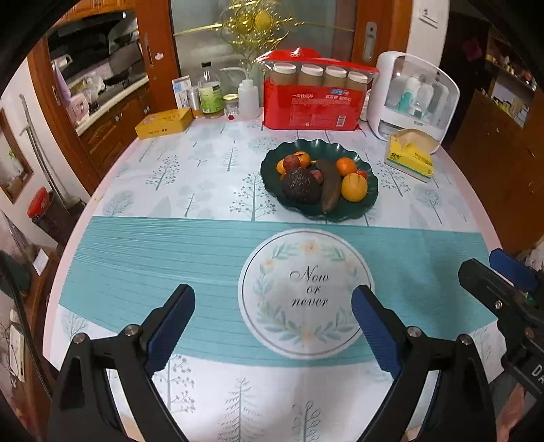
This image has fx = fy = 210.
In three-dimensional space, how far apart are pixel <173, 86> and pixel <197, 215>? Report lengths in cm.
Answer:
54.2
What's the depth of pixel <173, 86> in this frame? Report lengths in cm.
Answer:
53.8
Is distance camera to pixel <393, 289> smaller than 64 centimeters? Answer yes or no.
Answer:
yes
